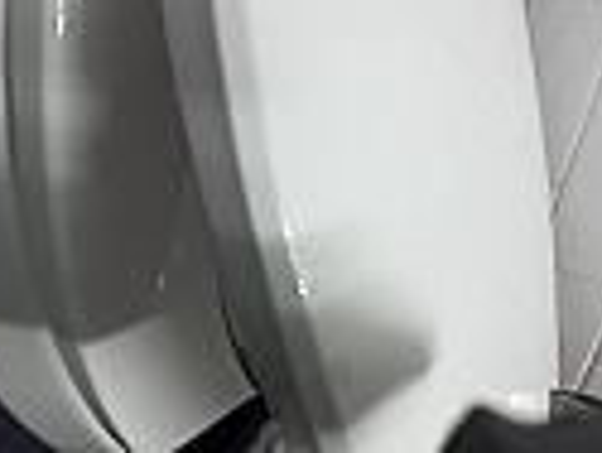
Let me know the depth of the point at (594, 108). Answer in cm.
36 centimetres

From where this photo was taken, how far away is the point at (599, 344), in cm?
39 centimetres

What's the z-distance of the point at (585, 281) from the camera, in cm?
39 centimetres

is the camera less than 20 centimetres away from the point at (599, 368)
no

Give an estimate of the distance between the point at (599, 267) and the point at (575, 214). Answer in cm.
5 centimetres

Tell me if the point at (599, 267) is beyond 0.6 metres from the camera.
no

